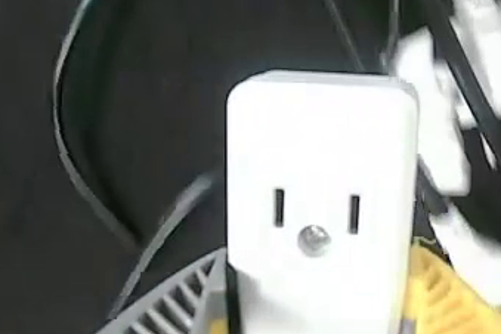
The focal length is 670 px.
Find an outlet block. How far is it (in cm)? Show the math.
Pixel: (321, 207)
Edges: (226, 233), (410, 241)
Size in the image = sqrt((410 - 226)^2 + (241 - 233)^2) = 184 px
Physical size: about 3.3 cm
Distance from the camera = focal length * physical size / size in the image = 670 * 3.3 / 184 = 12.0 cm
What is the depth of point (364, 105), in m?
0.11
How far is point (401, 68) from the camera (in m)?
0.21
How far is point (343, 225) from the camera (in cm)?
11.7
